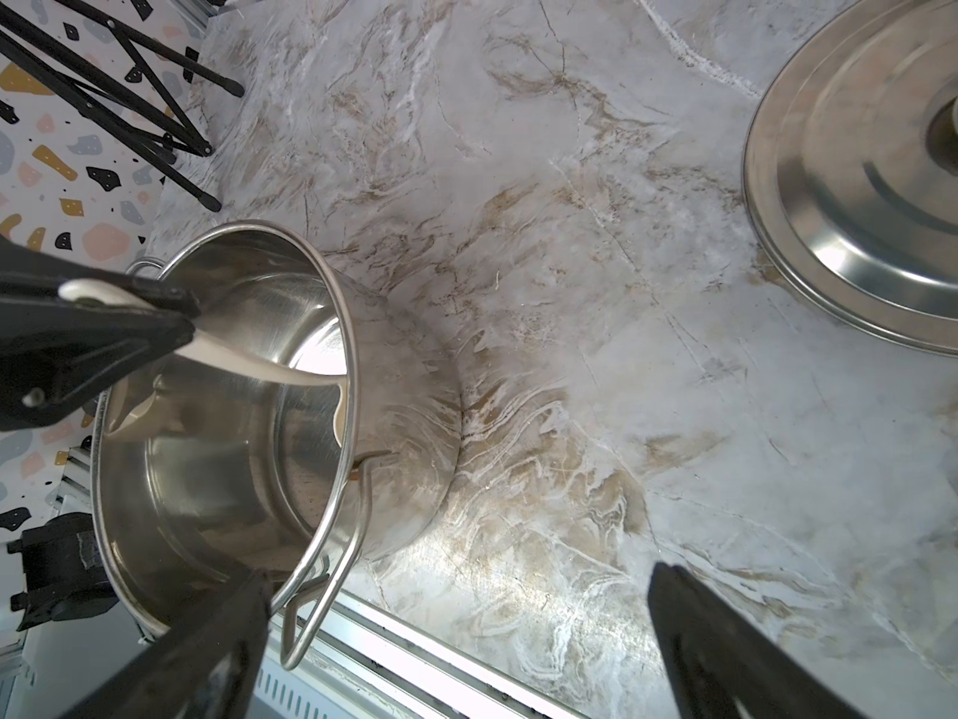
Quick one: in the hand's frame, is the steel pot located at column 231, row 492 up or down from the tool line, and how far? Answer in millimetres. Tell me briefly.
Move the gripper 208 mm down.
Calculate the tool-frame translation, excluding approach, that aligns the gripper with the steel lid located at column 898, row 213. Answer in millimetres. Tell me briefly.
Shift 281 mm right and 49 mm up.
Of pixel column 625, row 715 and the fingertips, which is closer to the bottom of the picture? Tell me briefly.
Pixel column 625, row 715 is closer to the bottom edge than the fingertips.
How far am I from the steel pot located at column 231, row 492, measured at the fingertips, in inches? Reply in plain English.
Straight-line range from the fingertips to the steel pot located at column 231, row 492: 15.7 in.
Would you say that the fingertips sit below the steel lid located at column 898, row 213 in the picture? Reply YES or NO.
YES.
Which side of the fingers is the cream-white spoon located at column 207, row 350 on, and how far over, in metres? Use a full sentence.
To line the gripper up with the cream-white spoon located at column 207, row 350, it needs to move 0.117 m left.
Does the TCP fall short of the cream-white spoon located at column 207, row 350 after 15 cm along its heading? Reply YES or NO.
NO
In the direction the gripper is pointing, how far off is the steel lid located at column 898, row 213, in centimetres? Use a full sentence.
Depth-wise, along the approach, the steel lid located at column 898, row 213 lies in front of the fingers by 21.3 cm.
